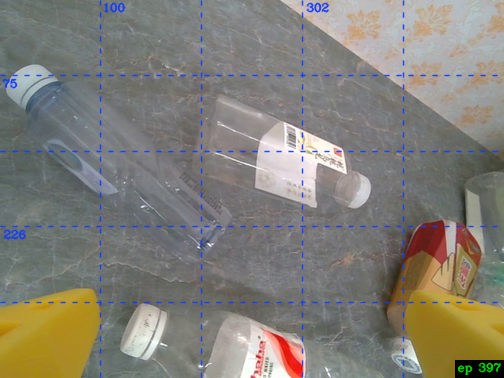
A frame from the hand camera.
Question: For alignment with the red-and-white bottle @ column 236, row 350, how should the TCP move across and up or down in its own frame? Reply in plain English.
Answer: 0.4 inches to the left and 4.3 inches down in the end effector's frame.

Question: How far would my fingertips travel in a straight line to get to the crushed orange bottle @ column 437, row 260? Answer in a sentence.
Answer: It measures 12.8 inches.

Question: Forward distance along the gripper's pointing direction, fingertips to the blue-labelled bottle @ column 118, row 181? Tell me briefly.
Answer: 4.8 inches or so.

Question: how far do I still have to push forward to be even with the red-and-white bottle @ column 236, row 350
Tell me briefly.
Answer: 2.6 inches from the fingertips.

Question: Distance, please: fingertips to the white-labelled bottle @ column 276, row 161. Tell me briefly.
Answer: approx 8.1 inches

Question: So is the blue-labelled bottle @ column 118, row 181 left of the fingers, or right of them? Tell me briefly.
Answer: Left, judging by the image.

